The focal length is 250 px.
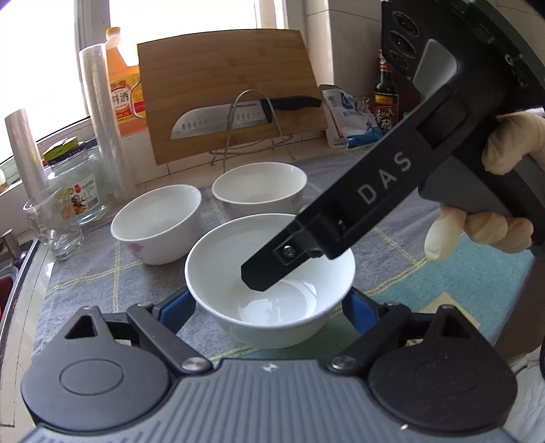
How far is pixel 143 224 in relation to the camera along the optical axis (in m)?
0.284

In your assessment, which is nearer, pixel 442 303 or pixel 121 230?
pixel 442 303

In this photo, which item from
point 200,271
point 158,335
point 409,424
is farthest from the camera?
point 200,271

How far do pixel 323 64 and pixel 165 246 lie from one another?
60.0 centimetres

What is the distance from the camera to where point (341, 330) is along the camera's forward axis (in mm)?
184

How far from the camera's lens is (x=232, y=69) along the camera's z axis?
16.06 inches

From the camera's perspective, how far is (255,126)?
1.442 ft

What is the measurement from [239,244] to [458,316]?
0.490 feet

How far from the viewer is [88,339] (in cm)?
5.7

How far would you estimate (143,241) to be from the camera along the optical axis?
0.218 m

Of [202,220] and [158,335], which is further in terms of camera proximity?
[202,220]

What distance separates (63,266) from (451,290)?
47.6 cm

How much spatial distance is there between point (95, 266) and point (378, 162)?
33.0cm

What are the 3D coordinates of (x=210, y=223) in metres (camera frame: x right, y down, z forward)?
(-0.080, -0.007, 0.322)

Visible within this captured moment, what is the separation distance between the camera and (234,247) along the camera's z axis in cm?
18.4

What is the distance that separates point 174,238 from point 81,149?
0.280 metres

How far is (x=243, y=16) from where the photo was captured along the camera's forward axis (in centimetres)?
51.6

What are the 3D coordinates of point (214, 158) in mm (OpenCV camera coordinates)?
(-125, -151, 524)

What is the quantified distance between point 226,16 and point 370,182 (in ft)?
2.355

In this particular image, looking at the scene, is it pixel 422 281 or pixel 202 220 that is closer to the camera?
pixel 422 281

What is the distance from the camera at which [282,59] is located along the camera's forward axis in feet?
1.445

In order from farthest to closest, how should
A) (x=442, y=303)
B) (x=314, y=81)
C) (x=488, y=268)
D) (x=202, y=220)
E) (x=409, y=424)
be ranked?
1. (x=314, y=81)
2. (x=202, y=220)
3. (x=488, y=268)
4. (x=442, y=303)
5. (x=409, y=424)

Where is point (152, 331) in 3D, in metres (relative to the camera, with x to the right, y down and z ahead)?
(-0.040, 0.034, 0.073)
